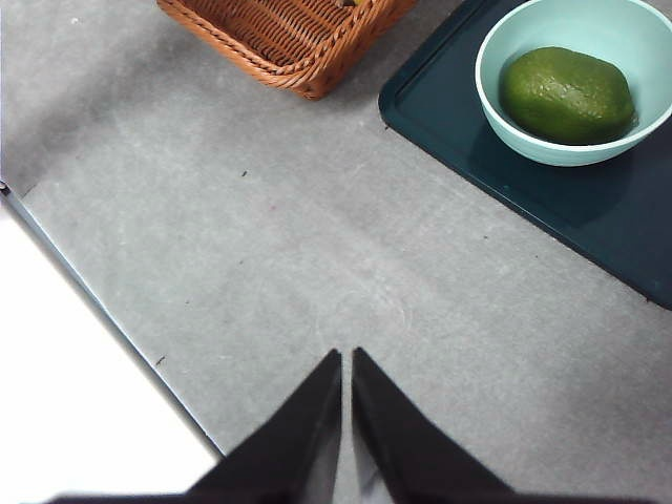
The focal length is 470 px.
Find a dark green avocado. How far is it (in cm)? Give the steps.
Position in the image: (566, 96)
Edges: (500, 77), (633, 118)
Apparent span = √((633 − 500)² + (118 − 77)²) = 139 px
Real span ≈ 8.4 cm
Distance = focal length × real span ÷ apparent span = 470 × 8.4 ÷ 139 = 28.4 cm
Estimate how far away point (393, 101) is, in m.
0.373
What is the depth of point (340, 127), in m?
0.380
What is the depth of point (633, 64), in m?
0.306
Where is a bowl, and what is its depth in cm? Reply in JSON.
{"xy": [494, 72], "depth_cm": 31.4}
